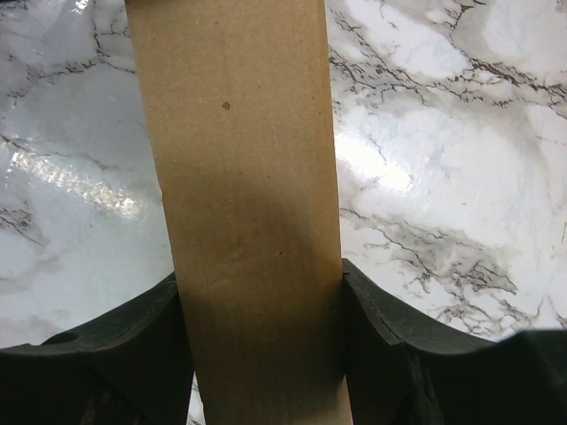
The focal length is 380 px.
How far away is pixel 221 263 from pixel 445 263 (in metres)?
0.171

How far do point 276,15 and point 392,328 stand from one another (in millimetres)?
79

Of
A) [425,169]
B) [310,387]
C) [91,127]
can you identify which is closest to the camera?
[310,387]

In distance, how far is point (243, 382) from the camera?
115mm

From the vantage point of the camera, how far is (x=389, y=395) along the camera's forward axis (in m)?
0.070

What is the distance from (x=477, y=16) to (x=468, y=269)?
14.4 centimetres

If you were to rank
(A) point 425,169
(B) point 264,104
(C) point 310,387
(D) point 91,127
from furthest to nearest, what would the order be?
1. (A) point 425,169
2. (D) point 91,127
3. (C) point 310,387
4. (B) point 264,104

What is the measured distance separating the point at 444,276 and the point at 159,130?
19.7 cm

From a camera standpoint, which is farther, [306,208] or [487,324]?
[487,324]

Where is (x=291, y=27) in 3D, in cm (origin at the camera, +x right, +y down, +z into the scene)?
(0.2, -4.7, 9.5)

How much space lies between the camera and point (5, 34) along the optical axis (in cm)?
16.8

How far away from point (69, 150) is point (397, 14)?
17.8 centimetres

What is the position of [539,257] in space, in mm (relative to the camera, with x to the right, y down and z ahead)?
(165, 29, 238)

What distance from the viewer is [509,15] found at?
0.201 metres

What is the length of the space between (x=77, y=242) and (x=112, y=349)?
0.148 metres

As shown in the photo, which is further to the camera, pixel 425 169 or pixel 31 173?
pixel 425 169

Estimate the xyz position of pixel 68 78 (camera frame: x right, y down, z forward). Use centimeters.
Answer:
(-10.1, -6.3, 17.6)

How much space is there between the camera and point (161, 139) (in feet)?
0.318

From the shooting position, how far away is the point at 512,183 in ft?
0.733

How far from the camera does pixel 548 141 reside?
22.1 cm

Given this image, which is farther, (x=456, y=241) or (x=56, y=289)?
(x=456, y=241)

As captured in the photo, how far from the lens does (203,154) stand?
9.8 centimetres

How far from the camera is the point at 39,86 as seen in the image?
17.5cm
